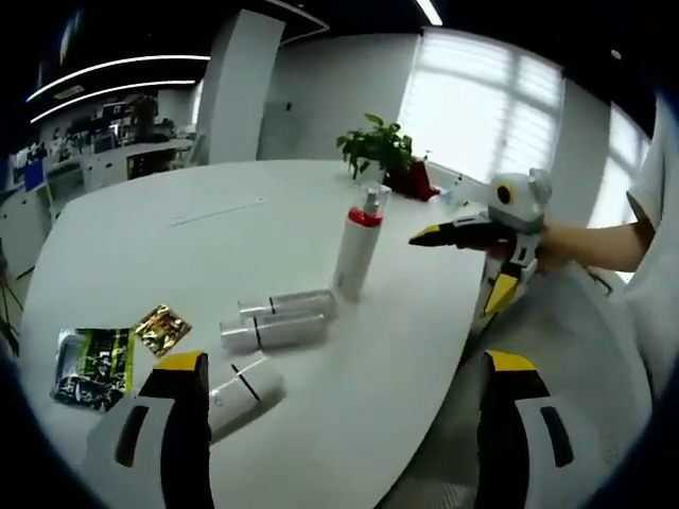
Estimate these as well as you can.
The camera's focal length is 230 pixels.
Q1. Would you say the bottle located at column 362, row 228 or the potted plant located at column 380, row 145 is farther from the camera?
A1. That's the potted plant.

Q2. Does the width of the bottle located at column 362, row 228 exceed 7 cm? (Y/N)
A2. N

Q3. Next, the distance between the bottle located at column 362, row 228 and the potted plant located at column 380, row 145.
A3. My estimate is 785 mm.

